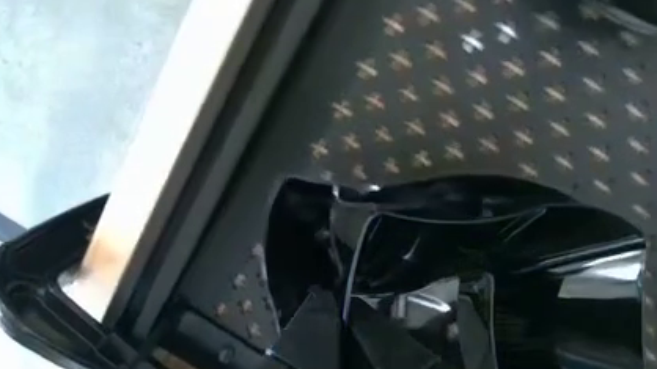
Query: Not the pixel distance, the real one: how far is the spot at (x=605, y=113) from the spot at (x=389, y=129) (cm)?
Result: approx 6.9 centimeters
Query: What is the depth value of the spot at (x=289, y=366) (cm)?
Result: Estimated at 6.9 centimeters.
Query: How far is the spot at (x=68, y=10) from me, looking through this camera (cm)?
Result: About 105.7 centimeters from the camera.
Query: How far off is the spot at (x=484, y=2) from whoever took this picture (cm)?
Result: Looks like 16.6 centimeters.
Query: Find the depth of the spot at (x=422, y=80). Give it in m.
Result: The camera is 0.173 meters from the spot at (x=422, y=80).
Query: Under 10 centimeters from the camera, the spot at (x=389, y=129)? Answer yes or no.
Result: No
